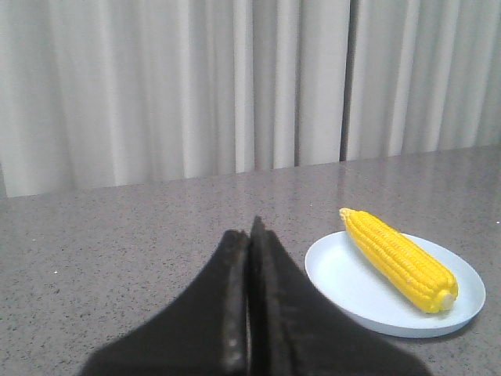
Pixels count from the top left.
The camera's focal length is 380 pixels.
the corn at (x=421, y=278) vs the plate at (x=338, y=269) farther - The plate
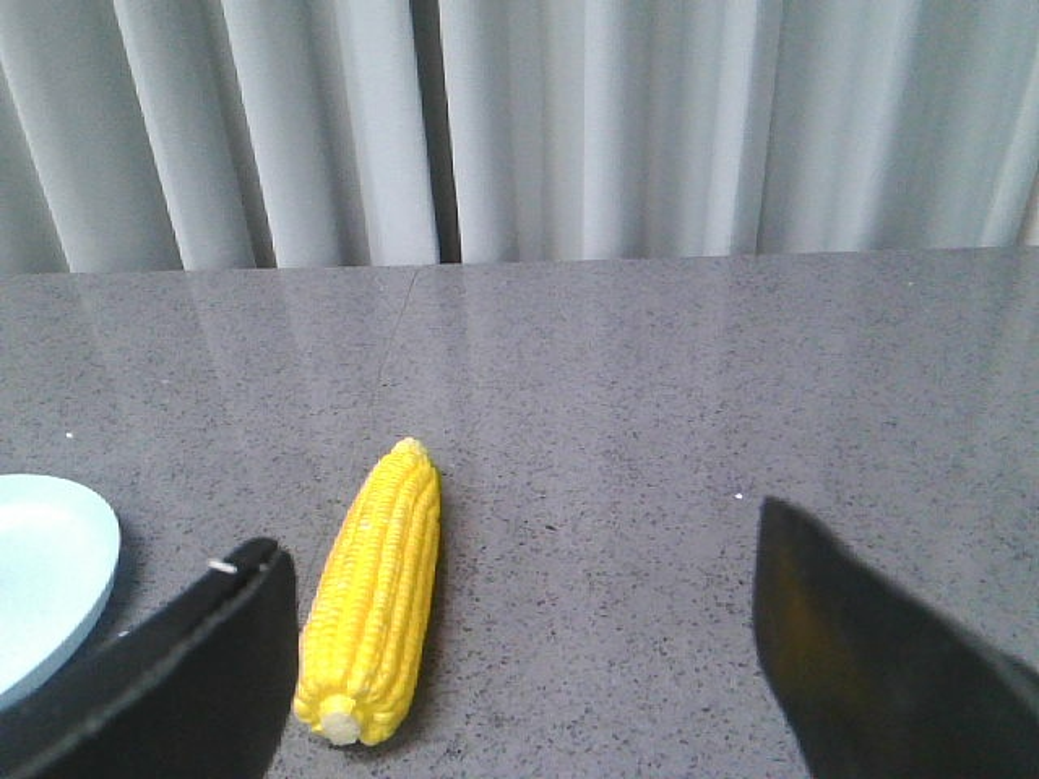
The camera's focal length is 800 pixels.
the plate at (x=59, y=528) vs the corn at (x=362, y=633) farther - The plate
